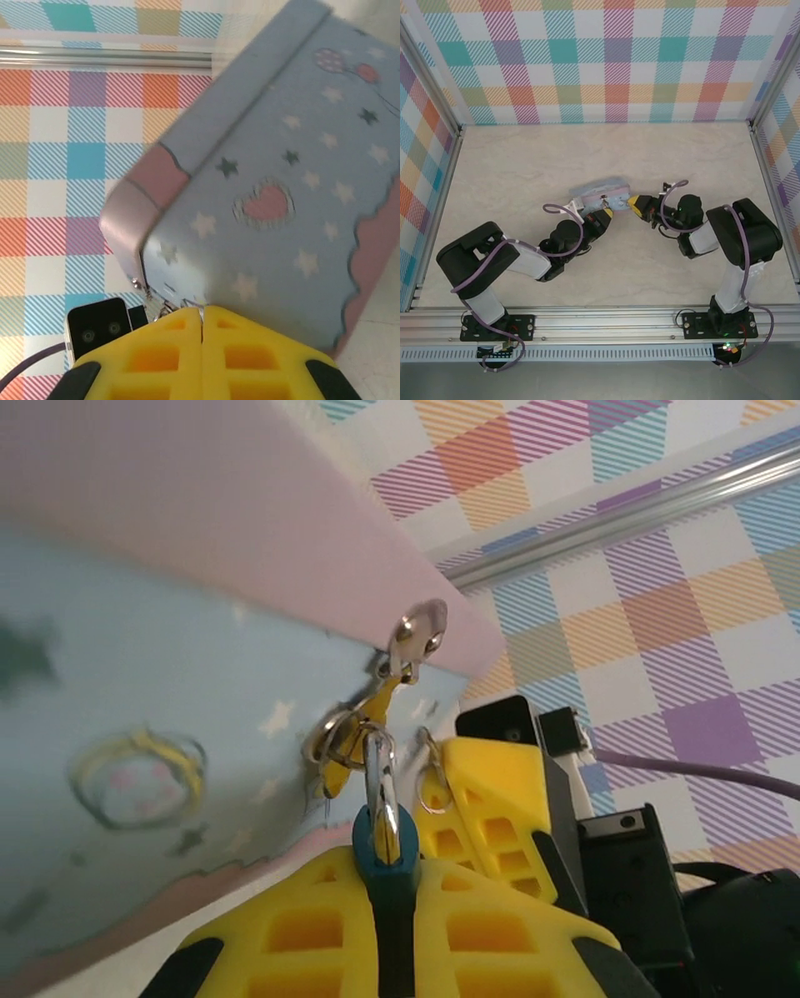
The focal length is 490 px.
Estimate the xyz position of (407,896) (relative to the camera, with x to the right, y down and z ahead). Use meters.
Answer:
(0.002, 0.030, 0.076)

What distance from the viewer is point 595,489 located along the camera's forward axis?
0.682 metres

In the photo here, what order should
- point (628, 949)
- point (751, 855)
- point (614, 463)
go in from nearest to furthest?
point (628, 949) < point (751, 855) < point (614, 463)

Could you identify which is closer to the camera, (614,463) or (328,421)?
(328,421)

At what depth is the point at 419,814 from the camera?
0.527 feet

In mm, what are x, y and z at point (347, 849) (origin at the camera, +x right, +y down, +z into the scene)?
(-8, 27, 89)

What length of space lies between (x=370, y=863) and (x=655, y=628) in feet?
2.347

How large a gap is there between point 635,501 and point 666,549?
0.269ft

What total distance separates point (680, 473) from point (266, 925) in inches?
32.09

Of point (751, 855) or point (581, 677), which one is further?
point (581, 677)

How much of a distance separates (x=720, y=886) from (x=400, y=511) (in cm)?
57.9

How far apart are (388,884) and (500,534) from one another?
29.36 inches

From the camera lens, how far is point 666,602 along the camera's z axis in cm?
68.1

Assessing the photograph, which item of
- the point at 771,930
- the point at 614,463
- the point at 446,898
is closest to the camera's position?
the point at 446,898

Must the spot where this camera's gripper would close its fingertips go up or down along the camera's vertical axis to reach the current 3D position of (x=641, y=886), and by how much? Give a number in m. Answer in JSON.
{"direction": "down", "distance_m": 0.031}

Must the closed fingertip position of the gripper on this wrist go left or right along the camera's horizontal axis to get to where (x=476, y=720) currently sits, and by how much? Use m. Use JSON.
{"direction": "right", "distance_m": 0.043}

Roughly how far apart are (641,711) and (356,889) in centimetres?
67.0

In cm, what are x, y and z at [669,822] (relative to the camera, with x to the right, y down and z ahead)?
(34.3, 15.2, 60.4)

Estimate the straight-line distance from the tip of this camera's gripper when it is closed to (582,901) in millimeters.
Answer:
90

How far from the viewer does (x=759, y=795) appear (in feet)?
1.880

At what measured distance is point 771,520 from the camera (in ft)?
2.150

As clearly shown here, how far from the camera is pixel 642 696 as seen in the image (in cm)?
65.9

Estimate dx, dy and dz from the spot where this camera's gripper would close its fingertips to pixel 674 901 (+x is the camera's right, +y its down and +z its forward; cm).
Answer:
(9.4, 3.3, 7.2)

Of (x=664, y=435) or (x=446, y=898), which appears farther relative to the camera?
(x=664, y=435)

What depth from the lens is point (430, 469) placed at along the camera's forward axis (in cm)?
60.9

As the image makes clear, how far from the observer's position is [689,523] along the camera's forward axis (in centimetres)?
69.9

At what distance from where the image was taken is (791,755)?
1.873ft
